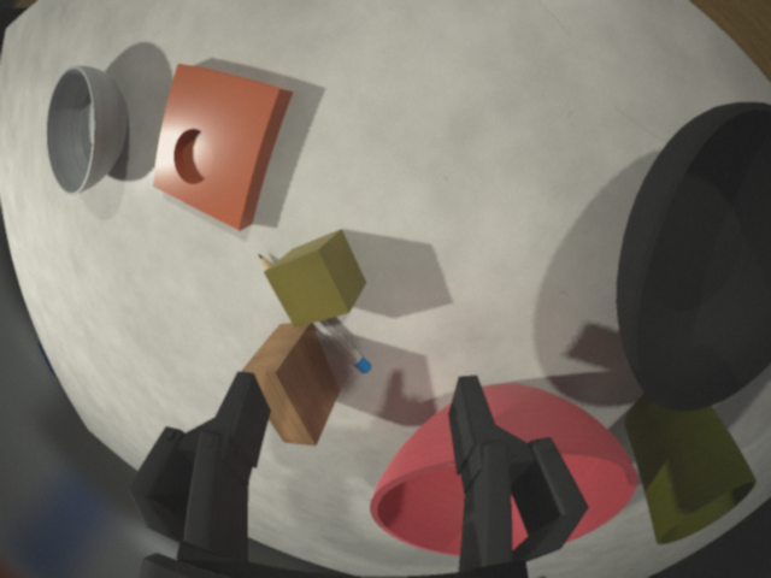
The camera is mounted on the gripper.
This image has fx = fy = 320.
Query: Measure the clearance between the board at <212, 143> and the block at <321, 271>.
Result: 3.2 centimetres
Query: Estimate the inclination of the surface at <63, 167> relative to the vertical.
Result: 7 degrees
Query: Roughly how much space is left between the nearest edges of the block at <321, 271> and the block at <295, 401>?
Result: 2.0 centimetres
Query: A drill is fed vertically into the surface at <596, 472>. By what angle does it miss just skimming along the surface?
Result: 22 degrees
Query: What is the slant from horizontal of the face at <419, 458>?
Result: 84 degrees
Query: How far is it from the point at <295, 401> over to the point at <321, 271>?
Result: 8.4 centimetres
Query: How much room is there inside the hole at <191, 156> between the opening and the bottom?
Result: 0.9 centimetres
